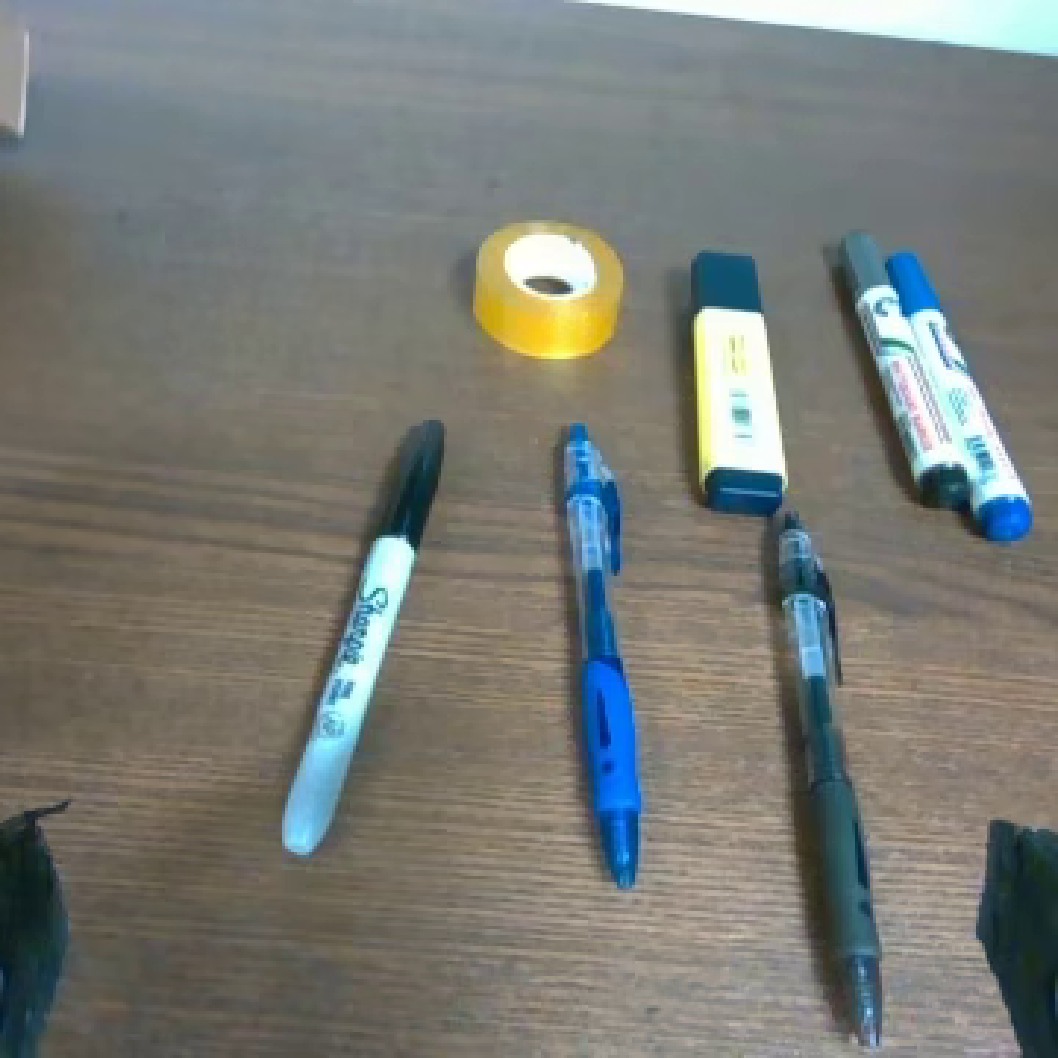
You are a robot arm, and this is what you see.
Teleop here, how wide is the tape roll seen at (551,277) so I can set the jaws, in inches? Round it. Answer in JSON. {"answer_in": 2}
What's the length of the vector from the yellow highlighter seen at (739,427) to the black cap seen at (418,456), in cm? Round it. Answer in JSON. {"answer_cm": 10}
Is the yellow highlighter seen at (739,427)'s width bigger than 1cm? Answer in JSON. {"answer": true}
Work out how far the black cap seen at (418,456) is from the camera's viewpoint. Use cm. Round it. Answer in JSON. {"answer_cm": 29}
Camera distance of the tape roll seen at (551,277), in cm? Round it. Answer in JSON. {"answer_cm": 35}
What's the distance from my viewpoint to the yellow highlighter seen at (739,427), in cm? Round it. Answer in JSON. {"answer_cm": 30}
